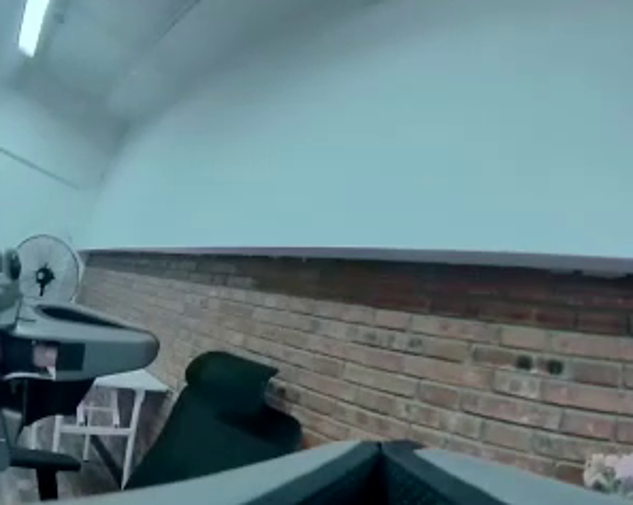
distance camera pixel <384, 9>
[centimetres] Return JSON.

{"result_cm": 134.1}

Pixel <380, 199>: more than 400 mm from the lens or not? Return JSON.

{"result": true}

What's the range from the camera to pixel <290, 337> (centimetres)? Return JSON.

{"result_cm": 112.4}

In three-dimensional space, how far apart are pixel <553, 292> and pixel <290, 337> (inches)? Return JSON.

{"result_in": 33.4}

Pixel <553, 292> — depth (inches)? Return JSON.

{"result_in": 25.1}

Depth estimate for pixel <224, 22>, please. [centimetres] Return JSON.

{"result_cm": 225.0}

